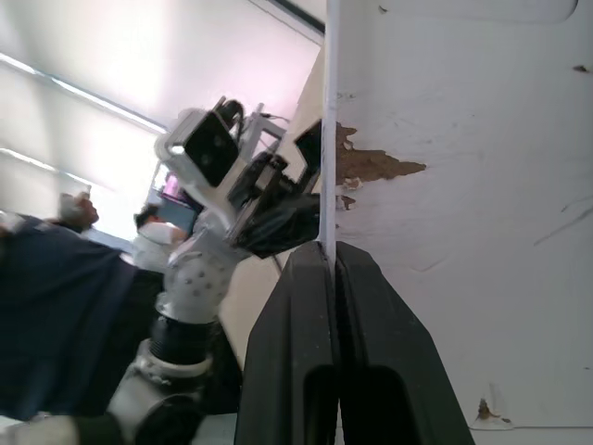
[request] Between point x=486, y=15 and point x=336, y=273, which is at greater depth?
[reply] Point x=486, y=15.
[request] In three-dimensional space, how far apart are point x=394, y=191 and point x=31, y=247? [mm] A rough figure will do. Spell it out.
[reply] One thousand eighty-four millimetres.
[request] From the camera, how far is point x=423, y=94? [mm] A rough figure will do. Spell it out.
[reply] One hundred thirty-nine millimetres.
